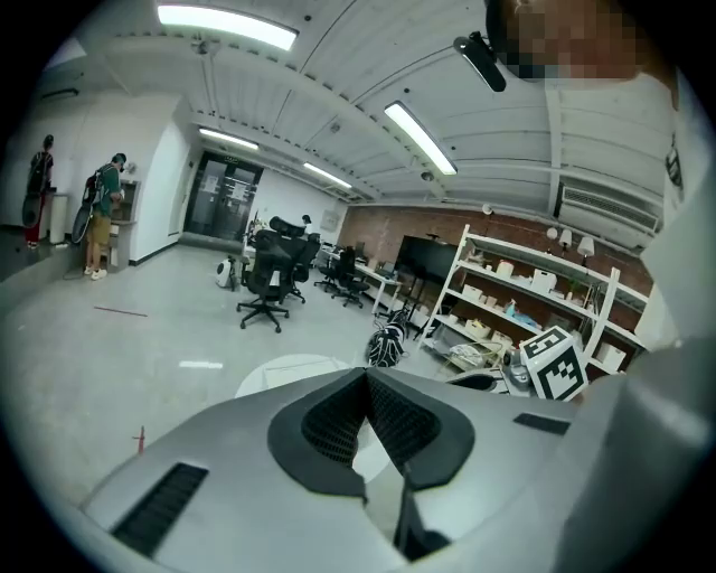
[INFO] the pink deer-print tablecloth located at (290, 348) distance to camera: no pink deer-print tablecloth in view
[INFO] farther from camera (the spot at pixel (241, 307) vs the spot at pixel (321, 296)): the spot at pixel (321, 296)
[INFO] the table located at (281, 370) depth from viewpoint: 0.44 m
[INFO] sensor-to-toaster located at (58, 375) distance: not in view
